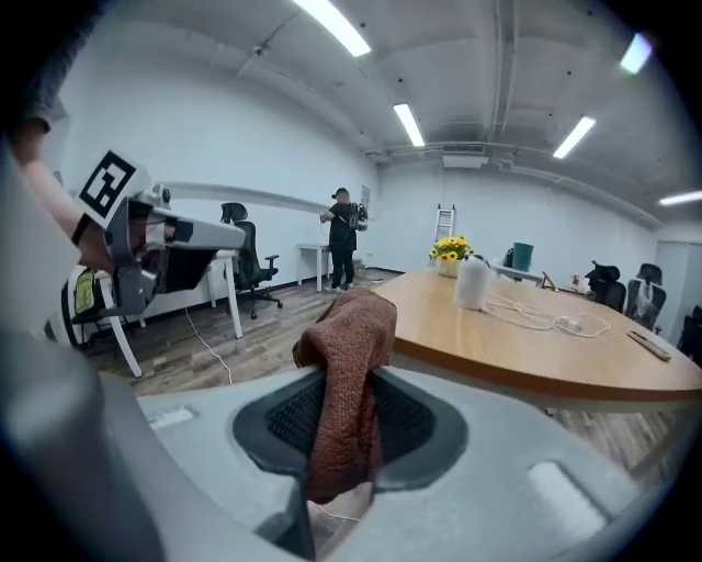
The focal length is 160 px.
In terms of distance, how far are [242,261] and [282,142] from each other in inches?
74.93

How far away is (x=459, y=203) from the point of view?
128.75 inches

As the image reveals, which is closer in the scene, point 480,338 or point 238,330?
point 480,338

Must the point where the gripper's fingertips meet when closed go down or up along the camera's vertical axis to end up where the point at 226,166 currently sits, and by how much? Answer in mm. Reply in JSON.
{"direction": "up", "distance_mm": 1443}

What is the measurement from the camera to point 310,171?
8.084 ft

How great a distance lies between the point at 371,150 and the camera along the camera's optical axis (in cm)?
337.2

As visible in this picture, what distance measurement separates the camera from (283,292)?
2484 millimetres

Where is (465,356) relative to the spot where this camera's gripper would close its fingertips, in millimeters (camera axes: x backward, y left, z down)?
(-60, -143, 36)

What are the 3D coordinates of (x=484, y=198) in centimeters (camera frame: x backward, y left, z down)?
(-290.5, -295.8, -189.7)

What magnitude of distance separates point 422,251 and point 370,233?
150.8cm

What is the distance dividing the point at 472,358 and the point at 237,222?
185.0 centimetres

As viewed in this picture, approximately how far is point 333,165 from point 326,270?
2.147 meters

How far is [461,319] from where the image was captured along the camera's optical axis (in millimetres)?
264

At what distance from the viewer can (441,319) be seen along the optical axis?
263mm

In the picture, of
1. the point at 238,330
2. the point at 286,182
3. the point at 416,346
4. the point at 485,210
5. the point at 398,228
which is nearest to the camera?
the point at 416,346

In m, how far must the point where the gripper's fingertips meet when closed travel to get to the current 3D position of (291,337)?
1.465

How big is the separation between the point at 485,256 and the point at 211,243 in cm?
437.5

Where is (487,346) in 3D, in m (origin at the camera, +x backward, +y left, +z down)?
(-0.182, -0.185, 0.089)

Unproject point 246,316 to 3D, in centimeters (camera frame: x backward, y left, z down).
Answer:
(-164.1, 119.6, 38.7)

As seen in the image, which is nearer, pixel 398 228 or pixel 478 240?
pixel 478 240

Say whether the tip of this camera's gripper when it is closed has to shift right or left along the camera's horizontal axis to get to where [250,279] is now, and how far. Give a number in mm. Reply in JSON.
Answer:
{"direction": "left", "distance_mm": 1061}

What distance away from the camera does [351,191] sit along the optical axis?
3424mm

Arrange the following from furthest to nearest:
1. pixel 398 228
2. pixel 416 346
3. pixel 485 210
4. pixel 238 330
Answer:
pixel 398 228 > pixel 485 210 > pixel 238 330 > pixel 416 346

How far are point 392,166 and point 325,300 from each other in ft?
13.645

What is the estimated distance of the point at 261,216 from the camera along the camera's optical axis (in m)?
2.092

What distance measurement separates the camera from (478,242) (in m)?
3.168

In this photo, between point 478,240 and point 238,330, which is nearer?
point 238,330
